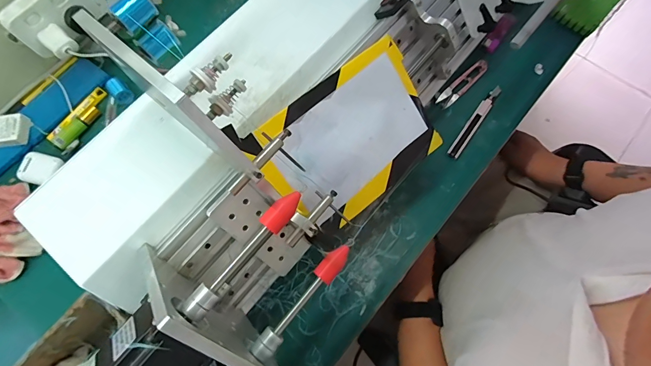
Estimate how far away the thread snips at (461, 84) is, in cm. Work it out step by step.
Edges: (437, 105), (486, 61)
Actual span across the view ≈ 9.9 cm
Span in the image = √((486 - 437)² + (105 - 61)²) = 66 px
Focal length ≈ 350 px
Distance = focal length × actual span / span in the image = 350 × 9.9 / 66 = 52.5 cm
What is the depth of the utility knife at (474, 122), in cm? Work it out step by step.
Edges: (499, 86), (451, 157)
Actual span across the view ≈ 12.5 cm
Span in the image = √((499 - 451)² + (157 - 86)²) = 86 px
Distance = focal length × actual span / span in the image = 350 × 12.5 / 86 = 50.9 cm
